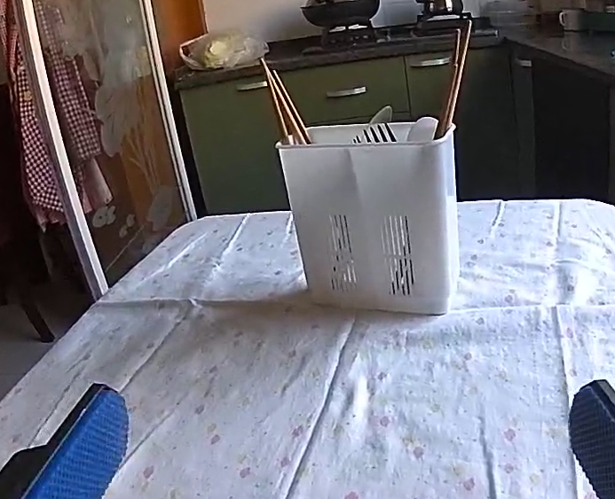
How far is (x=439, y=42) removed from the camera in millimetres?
1886

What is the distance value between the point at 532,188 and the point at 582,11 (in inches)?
28.76

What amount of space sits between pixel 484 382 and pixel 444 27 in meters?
1.983

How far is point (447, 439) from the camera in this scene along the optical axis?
0.340 m

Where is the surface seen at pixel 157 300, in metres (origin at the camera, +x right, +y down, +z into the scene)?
(-0.163, 0.056, 0.577)

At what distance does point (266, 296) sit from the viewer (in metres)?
0.551

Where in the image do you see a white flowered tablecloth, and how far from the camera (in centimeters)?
(389, 456), 33.7 centimeters

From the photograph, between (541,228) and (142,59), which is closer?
(541,228)

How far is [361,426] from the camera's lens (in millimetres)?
367

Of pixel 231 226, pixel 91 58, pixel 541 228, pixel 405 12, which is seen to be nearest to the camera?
pixel 541 228

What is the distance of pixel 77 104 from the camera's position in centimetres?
137.2

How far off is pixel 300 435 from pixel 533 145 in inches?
65.08

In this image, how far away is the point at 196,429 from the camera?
15.45 inches

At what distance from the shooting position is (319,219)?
1.565 feet

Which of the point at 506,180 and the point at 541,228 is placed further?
the point at 506,180

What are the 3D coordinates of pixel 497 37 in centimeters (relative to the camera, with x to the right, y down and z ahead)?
(69.9, -79.1, 184.4)

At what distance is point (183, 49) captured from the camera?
2.048 m

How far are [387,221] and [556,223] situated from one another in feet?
0.875
